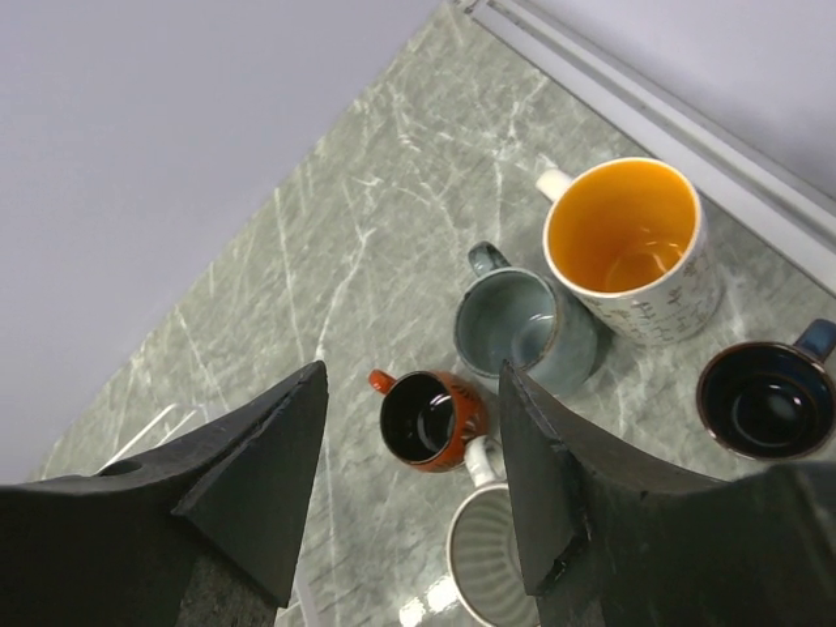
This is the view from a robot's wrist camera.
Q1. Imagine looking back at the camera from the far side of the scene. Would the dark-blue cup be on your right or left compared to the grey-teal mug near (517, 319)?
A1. Left

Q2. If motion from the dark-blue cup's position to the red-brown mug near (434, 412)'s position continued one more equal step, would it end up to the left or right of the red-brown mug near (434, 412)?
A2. Left

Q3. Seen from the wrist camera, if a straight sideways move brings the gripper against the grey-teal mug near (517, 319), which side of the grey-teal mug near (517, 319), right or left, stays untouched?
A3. Right

